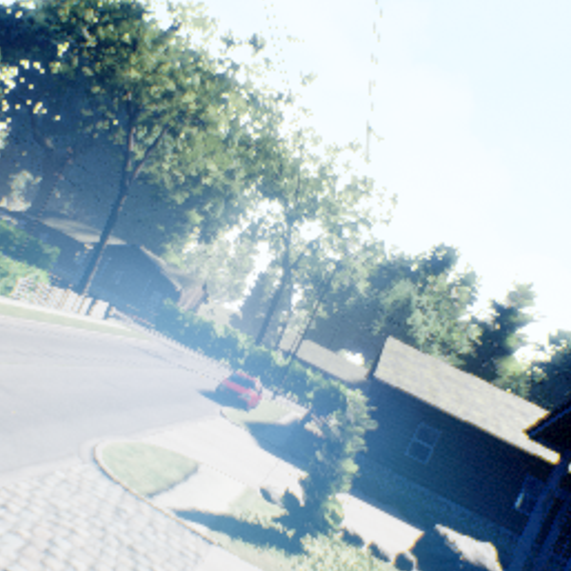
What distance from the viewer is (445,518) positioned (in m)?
30.8

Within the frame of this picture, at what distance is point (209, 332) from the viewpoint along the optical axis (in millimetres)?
65395

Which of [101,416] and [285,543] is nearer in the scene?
[285,543]

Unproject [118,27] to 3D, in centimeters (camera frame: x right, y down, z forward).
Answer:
(-991, -1510, 4206)

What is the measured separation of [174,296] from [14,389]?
61156 millimetres

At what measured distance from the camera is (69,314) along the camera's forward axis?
41333 mm

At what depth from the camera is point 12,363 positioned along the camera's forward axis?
2046cm

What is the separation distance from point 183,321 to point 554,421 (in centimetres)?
5532

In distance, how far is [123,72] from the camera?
150 feet

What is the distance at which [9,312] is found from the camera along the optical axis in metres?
30.1

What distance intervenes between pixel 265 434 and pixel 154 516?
18.2m

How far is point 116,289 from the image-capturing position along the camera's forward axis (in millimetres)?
79012

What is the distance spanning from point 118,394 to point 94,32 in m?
28.2

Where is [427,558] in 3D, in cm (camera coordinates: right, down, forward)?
(397, 775, 1998)

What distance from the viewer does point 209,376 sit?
1820 inches

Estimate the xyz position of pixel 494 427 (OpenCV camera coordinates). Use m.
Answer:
(8.83, 6.12, 30.41)

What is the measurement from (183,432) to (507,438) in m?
14.5

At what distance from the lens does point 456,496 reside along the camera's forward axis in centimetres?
3079

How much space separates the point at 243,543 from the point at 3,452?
16.6ft
